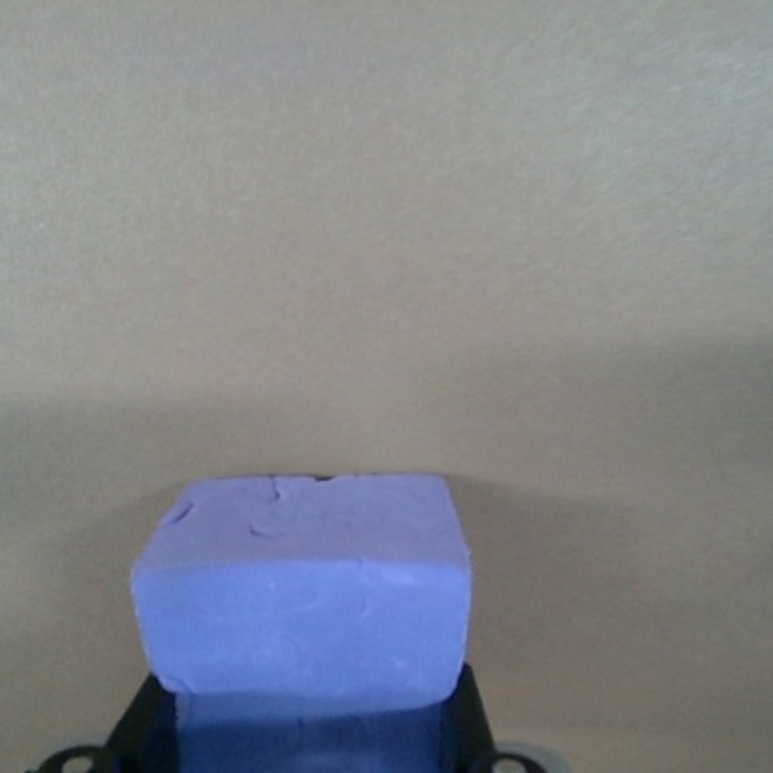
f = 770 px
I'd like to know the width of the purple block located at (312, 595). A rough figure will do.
2 inches
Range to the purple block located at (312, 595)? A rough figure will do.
5 inches
